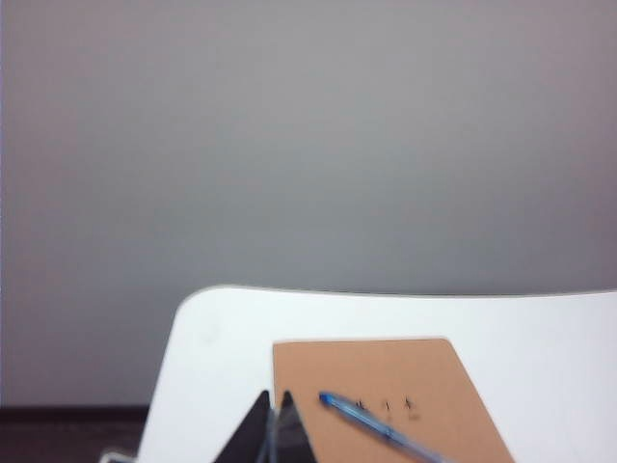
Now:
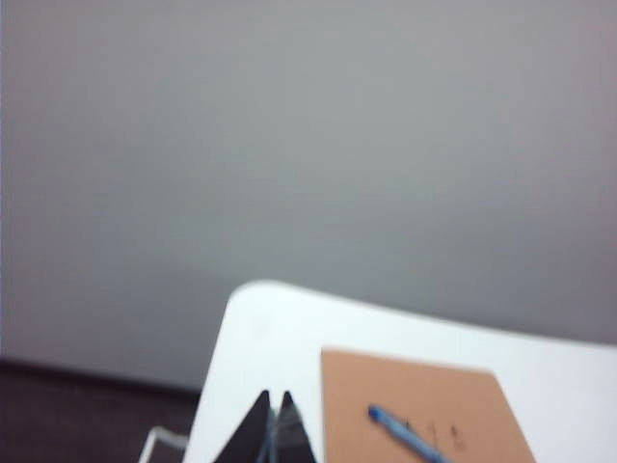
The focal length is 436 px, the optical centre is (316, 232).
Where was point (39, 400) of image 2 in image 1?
[37, 438]
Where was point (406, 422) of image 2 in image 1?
[358, 402]
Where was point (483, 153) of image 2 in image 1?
[426, 123]
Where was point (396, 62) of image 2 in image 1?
[322, 45]
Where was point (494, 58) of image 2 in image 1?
[418, 26]
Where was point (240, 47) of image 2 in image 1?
[163, 55]
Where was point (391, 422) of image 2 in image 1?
[343, 404]
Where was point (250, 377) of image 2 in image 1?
[199, 384]
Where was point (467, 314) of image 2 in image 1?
[442, 283]
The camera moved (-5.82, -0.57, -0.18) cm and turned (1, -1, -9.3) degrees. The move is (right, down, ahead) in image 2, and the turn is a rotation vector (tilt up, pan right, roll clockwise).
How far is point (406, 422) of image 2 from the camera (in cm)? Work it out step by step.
In image 1: (358, 402)
Lens distortion: small
Without the rotation = (358, 402) rotated by (-1, 1, 9.3) degrees = (337, 416)
Parallax in x = 337 - 406 = -69 px
Pixels from centre = 337 - 316 = 21 px
Depth = (focal length * move right - pixels from centre * move ahead) / parallax = (436 * (-5.82) - 21 * (-0.18)) / (-69) = (-2537.52 - (-3.78)) / (-69) = -2533.74 / (-69) = 36.7 cm
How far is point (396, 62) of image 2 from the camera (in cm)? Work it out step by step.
In image 1: (322, 45)
Lens distortion: small
Without the rotation = (322, 45) rotated by (-1, 1, 9.3) degrees = (359, 58)
Parallax in x = 359 - 396 = -37 px
Pixels from centre = 359 - 316 = 43 px
Depth = (focal length * move right - pixels from centre * move ahead) / parallax = (436 * (-5.82) - 43 * (-0.18)) / (-37) = (-2537.52 - (-7.74)) / (-37) = -2529.78 / (-37) = 68.4 cm
